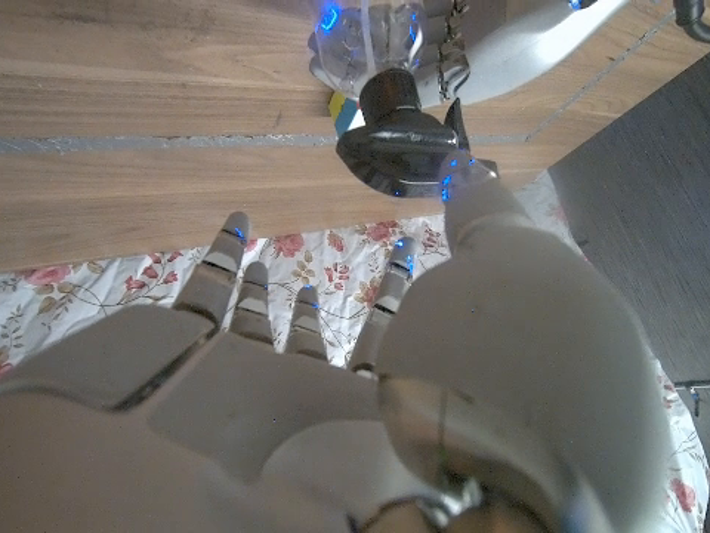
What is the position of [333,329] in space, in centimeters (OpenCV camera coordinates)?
(-4.0, 10.8, 60.7)

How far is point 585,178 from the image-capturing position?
1741 millimetres

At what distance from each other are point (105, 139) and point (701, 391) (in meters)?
2.244

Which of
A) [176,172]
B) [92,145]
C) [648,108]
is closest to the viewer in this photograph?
[92,145]

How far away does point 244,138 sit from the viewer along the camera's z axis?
1.257 feet

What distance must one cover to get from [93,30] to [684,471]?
123.9cm

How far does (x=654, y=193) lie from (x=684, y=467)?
1.230 meters

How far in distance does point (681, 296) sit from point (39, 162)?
2.143 meters

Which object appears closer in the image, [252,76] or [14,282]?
[252,76]

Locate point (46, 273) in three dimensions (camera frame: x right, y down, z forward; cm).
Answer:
(-45.3, 1.0, 48.3)

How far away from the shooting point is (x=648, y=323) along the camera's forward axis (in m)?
1.600

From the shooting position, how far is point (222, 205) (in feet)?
1.603

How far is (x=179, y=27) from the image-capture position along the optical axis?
25.7cm

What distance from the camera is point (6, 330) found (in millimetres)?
448

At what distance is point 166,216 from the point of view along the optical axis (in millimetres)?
465

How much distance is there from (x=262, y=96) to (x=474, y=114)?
1.033 feet

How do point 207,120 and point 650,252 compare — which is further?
point 650,252

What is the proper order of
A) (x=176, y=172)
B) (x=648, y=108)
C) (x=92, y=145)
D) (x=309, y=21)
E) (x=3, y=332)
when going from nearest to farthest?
(x=309, y=21)
(x=92, y=145)
(x=176, y=172)
(x=3, y=332)
(x=648, y=108)

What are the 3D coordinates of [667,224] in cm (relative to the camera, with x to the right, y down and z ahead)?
(141.1, -17.3, 150.9)

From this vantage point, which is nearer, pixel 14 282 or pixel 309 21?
pixel 309 21

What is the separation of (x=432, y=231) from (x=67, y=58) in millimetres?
686

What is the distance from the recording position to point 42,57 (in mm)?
244

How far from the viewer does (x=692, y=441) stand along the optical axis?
0.787 metres
